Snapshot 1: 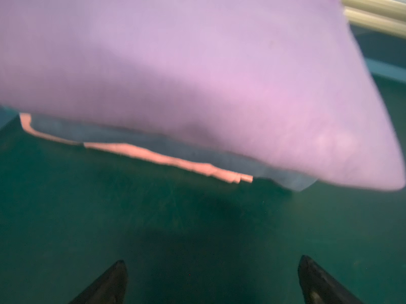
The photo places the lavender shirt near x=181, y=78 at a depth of 7.1 cm.
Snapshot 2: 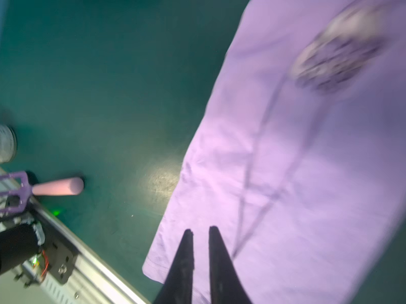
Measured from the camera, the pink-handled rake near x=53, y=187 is 28.4 cm away.
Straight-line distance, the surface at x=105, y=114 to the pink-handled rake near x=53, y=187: 15.0 cm.
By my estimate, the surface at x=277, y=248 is 21.1 cm from the camera.
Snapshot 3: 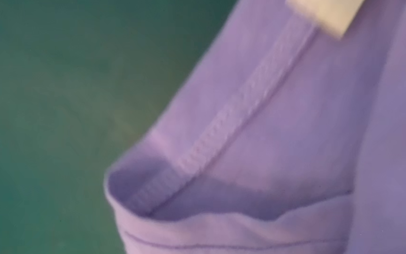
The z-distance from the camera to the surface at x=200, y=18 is 8.7 cm.
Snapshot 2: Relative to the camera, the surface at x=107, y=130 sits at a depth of 27.0 cm.
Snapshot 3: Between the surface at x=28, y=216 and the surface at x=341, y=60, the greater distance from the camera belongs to the surface at x=28, y=216.
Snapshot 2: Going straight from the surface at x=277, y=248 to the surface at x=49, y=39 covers 48.6 cm.
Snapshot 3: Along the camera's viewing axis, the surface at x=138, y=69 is 9.9 cm out.
